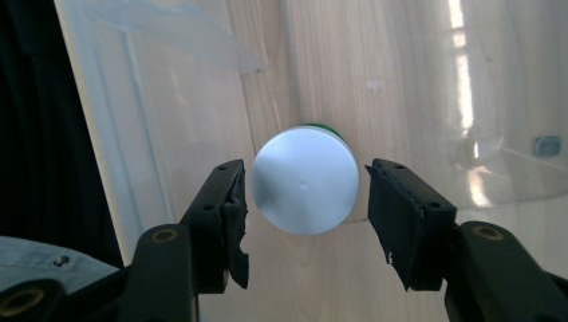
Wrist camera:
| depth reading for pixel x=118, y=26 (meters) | 0.165 |
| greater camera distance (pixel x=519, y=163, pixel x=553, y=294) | pixel x=519, y=163 |
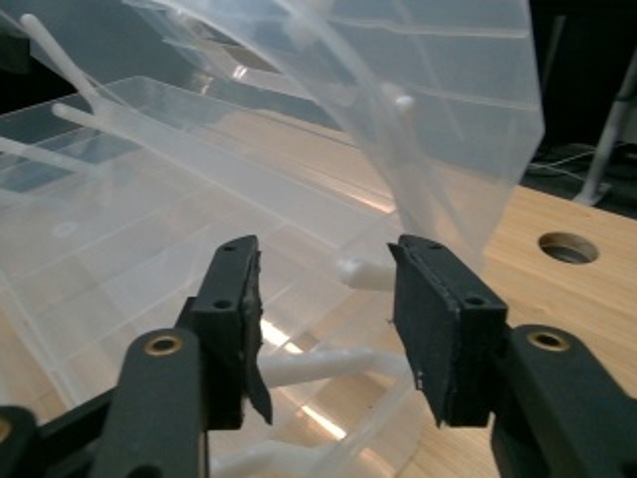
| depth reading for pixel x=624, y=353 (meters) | 0.315 |
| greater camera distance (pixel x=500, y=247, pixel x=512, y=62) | pixel x=500, y=247 |
